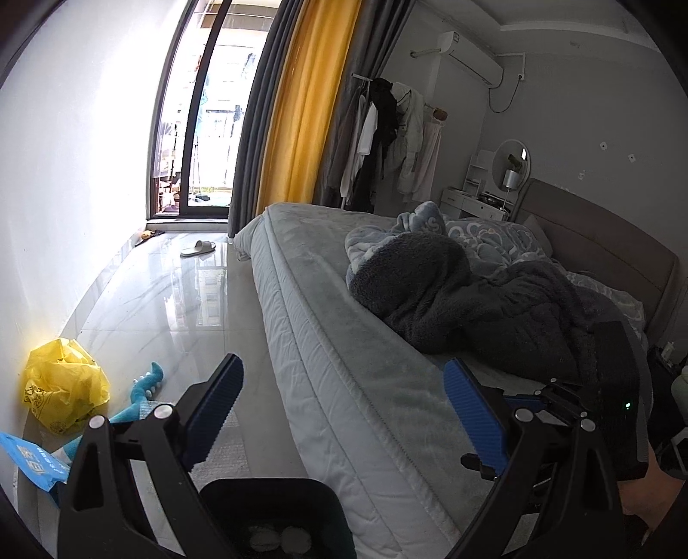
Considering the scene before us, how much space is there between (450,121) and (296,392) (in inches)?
105.21

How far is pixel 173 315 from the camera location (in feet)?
3.219

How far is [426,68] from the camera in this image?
1751 mm

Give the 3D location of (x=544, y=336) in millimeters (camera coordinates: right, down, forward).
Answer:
(417, 107, 419)

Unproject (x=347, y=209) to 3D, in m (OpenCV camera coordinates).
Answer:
(0.042, -0.562, 1.910)

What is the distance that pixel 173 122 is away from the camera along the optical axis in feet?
4.908

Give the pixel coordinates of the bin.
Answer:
(275, 516)

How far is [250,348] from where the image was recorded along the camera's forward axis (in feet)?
3.104

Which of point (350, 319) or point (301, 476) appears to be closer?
point (350, 319)

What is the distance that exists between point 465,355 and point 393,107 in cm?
177.1

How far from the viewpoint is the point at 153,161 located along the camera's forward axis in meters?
1.519

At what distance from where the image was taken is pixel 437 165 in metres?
2.280

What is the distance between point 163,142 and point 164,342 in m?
1.727

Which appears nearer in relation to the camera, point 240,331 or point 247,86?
point 240,331

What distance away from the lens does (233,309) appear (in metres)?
1.131

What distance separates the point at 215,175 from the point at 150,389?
6.027ft

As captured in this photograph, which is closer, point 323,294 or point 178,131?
point 323,294

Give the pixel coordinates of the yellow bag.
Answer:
[65, 391]

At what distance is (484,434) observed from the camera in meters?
0.069
